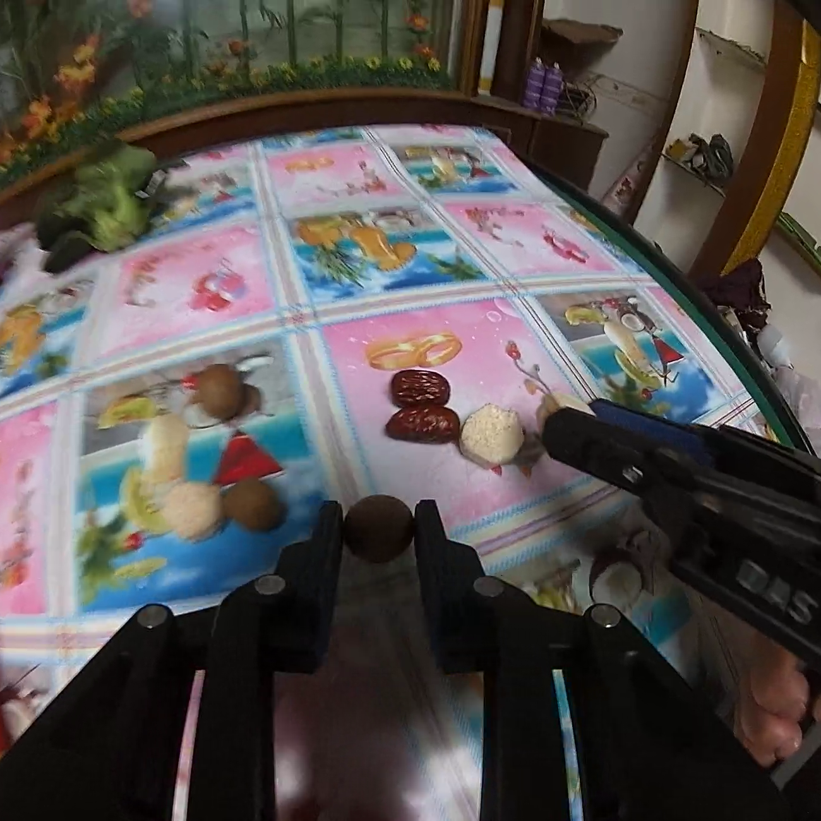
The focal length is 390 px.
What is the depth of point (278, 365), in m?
0.19
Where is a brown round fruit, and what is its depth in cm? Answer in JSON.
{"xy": [377, 523], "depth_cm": 11.6}
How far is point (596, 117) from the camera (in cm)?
99.8
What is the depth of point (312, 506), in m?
0.15
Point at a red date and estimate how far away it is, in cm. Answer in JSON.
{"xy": [423, 423], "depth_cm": 16.1}
